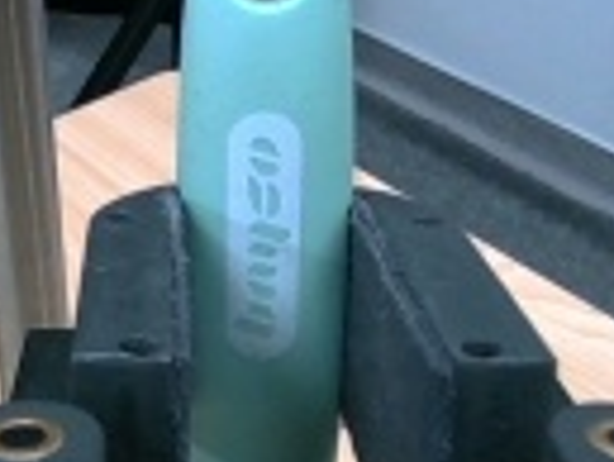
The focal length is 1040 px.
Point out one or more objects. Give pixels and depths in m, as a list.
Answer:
- handle (264, 69): 0.095 m

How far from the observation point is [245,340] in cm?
10.7

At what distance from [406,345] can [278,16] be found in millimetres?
32

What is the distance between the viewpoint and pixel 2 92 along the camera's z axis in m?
0.19

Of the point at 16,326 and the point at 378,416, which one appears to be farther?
the point at 16,326

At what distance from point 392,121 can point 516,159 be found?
22.8 cm

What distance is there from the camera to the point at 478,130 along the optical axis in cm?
185.1

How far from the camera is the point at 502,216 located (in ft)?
5.53

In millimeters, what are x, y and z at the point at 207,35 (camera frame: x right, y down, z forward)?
(-10, -18, 96)

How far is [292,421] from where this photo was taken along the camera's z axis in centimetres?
11.2

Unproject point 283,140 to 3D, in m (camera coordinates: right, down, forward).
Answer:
(-0.003, -0.009, 0.098)

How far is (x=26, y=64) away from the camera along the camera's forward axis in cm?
19.0

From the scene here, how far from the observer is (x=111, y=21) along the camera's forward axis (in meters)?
2.03

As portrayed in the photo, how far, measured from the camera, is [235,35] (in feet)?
0.31

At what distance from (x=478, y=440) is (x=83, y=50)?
1.95m

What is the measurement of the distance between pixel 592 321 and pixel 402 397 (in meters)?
0.54

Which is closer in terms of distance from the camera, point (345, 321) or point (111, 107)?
point (345, 321)

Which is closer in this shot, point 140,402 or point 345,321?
point 140,402
